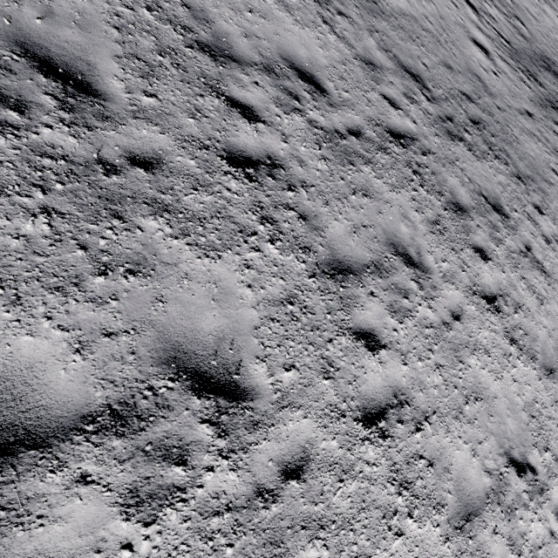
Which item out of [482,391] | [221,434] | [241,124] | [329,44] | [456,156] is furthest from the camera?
[456,156]

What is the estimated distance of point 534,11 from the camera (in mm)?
17672

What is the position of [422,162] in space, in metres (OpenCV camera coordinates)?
(3.29, -2.67, 6.39)

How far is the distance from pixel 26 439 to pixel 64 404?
332mm

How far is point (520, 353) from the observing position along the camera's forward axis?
5.87 metres

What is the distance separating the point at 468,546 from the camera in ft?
13.3

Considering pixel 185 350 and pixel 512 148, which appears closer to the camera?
pixel 185 350

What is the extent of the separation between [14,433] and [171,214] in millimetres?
2516

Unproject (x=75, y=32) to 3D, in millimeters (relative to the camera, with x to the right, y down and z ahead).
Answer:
(-2657, -3214, 3641)

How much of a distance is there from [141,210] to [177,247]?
589 mm

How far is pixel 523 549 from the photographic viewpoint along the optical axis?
179 inches

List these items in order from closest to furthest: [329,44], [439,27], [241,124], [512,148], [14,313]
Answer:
[14,313] < [241,124] < [329,44] < [512,148] < [439,27]

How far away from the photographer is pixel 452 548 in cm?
390

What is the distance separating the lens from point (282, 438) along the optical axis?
325 cm

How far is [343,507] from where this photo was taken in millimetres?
3361

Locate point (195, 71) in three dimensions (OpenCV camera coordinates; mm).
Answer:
(-1292, -3212, 4328)

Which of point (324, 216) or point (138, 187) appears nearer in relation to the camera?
point (138, 187)

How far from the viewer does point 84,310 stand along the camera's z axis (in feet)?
9.00

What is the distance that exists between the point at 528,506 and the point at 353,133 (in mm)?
7459

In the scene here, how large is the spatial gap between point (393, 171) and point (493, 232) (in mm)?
3267

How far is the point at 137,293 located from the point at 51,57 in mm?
3145

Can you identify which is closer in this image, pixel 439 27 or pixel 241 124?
pixel 241 124

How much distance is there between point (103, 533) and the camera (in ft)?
7.80
